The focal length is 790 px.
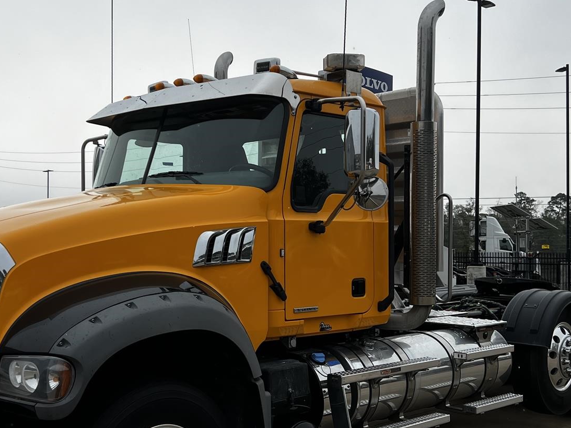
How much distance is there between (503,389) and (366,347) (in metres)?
1.91

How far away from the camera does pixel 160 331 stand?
3.59 meters

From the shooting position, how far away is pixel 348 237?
5.06m

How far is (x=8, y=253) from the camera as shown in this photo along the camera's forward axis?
11.6ft

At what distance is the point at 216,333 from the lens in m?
3.91

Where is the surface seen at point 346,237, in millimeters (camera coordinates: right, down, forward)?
(390, 149, 5039)

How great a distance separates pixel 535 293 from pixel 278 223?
11.3 feet

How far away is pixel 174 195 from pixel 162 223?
0.31 metres

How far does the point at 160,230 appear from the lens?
404cm

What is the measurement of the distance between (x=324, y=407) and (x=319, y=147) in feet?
5.28

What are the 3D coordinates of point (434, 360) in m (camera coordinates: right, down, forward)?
(1.07, 1.06, 5.66)

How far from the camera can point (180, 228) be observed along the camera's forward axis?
411cm

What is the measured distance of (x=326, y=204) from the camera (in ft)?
16.1

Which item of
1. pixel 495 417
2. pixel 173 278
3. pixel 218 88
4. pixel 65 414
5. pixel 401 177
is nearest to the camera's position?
pixel 65 414

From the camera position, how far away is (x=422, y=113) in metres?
5.78

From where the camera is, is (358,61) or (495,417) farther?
(495,417)

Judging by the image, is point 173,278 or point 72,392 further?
point 173,278

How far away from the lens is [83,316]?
349 cm

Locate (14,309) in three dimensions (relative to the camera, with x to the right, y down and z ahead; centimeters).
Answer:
(-123, 43, 350)

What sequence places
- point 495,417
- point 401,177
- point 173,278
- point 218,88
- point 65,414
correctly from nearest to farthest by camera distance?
point 65,414 → point 173,278 → point 218,88 → point 401,177 → point 495,417

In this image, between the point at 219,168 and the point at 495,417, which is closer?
the point at 219,168

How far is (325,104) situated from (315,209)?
679 millimetres

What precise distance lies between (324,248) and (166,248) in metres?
1.18
